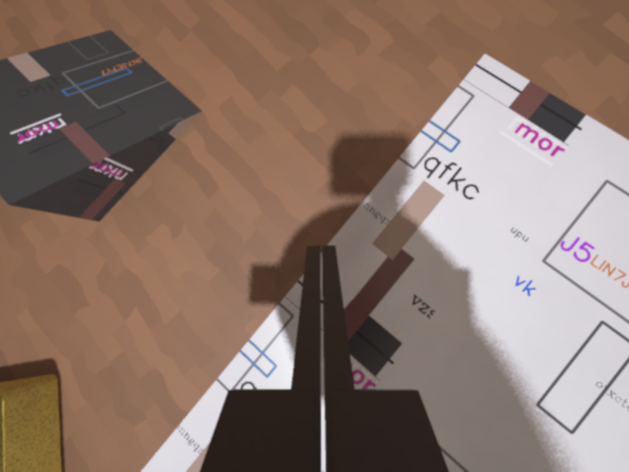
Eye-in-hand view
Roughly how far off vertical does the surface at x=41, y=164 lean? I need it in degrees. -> 64
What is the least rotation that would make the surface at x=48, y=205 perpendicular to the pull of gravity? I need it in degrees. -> 90
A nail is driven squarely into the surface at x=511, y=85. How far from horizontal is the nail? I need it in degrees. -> 90
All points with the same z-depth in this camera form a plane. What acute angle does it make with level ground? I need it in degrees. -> 9
